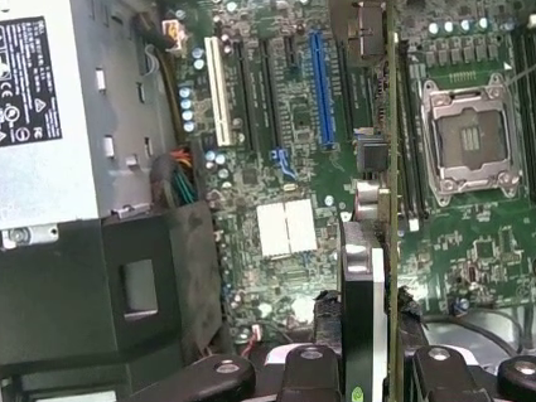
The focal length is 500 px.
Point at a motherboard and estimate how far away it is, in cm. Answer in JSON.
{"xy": [276, 102], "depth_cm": 40.3}
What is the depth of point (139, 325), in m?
0.27
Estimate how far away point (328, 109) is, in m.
0.40
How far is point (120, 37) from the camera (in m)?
0.32
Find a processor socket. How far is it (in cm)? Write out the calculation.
Pixel: (471, 132)
Opposite edges: (464, 88), (475, 189)
Apparent size = sqrt((475 - 464)**2 + (189 - 88)**2) = 102 px
Real size ~ 8.3 cm
Depth = focal length * real size / apparent size = 500 * 8.3 / 102 = 40.7 cm
